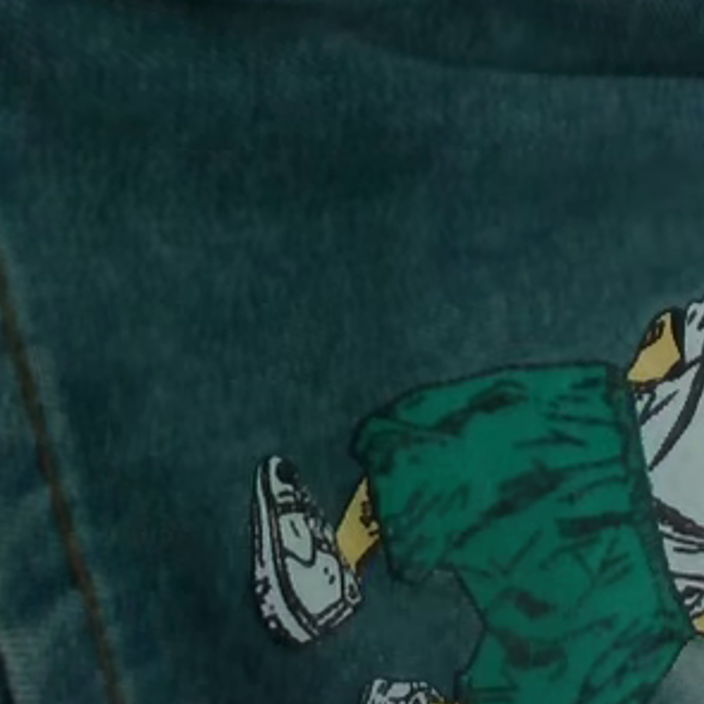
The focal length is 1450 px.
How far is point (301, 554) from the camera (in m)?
0.197
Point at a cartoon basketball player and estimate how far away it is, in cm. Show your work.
Position in the image: (616, 557)
Edge pixels: (531, 369), (669, 665)
Size in pixels = sqrt((669 - 531)**2 + (665 - 369)**2) = 327 px
True size ~ 5.4 cm
Depth = focal length * true size / size in pixels = 1450 * 5.4 / 327 = 23.9 cm
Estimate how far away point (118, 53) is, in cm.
18.6
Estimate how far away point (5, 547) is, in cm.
17.1
